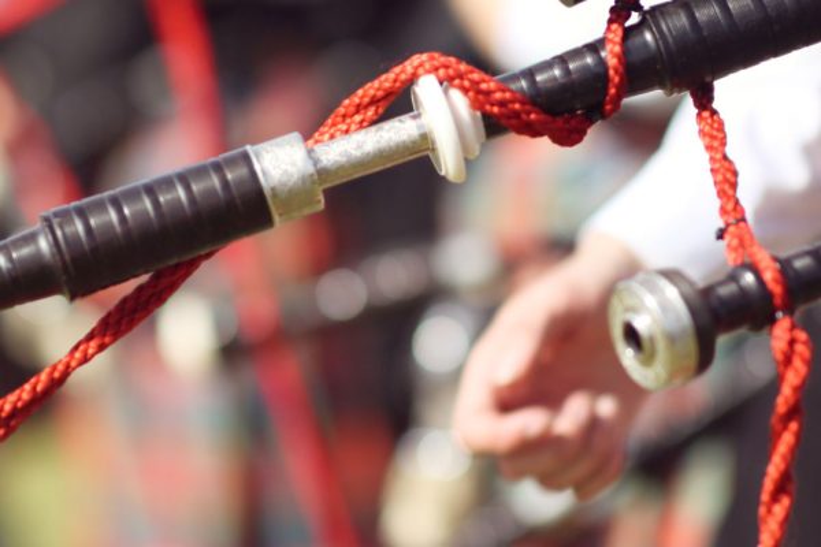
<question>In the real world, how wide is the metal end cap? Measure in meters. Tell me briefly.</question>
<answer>0.04 meters or so.</answer>
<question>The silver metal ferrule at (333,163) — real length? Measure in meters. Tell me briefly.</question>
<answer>Probably 0.06 meters.</answer>
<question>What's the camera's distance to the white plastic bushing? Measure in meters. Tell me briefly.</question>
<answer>Roughly 0.76 meters.</answer>
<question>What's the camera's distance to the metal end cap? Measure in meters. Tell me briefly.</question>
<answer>0.76 meters from the camera.</answer>
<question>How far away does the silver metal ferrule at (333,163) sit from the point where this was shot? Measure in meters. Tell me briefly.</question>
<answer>0.76 meters.</answer>
